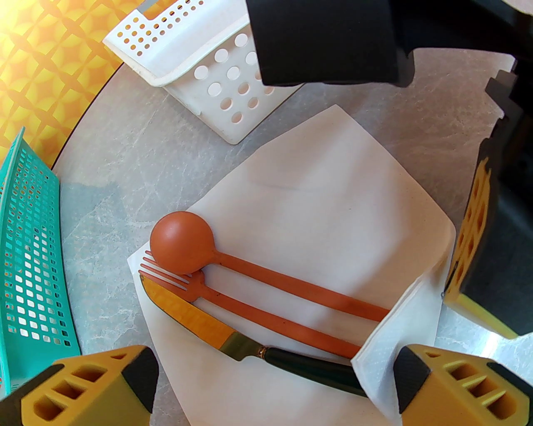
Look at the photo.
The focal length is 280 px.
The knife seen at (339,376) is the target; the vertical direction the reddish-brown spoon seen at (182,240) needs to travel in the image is down.
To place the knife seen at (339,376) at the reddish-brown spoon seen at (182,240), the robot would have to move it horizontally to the left in the image.
